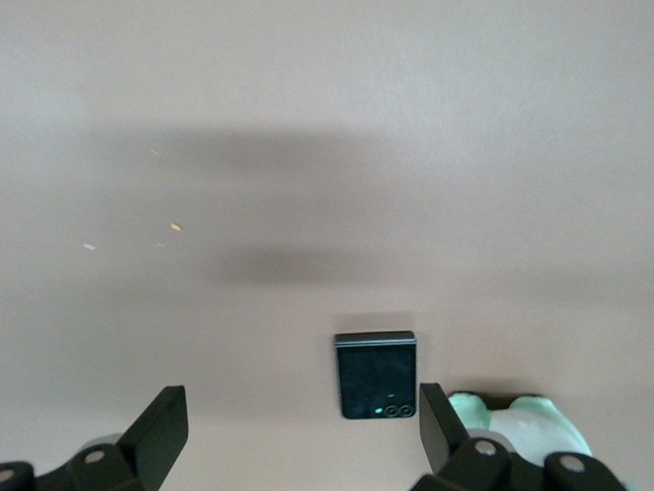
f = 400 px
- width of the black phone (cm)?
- 6.9 centimeters
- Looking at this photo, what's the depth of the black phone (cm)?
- 35.5 centimeters
